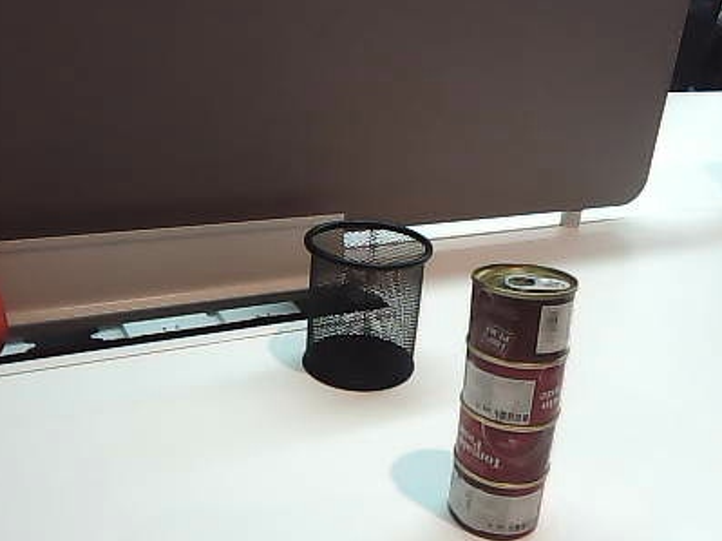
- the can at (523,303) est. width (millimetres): 49
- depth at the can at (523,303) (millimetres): 396
